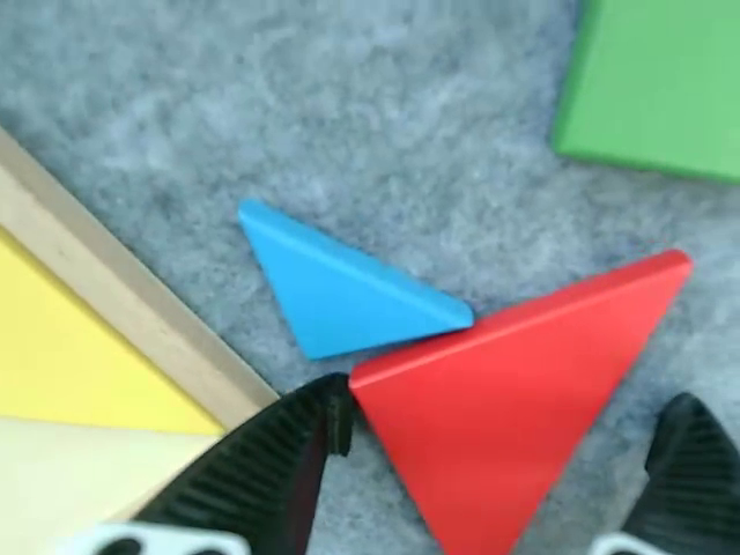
Tell me the distance from the camera to the red triangle at (x=520, y=383).
=> Roughly 115 mm.
Along the viewing direction, how far away is the light blue triangle at (x=341, y=295)?
=> Roughly 110 mm.
Say the depth of the point at (x=701, y=186).
=> Roughly 102 mm.
Does the point at (x=207, y=317) sit beyond the 80 mm mark from the camera? Answer yes or no.
=> Yes.
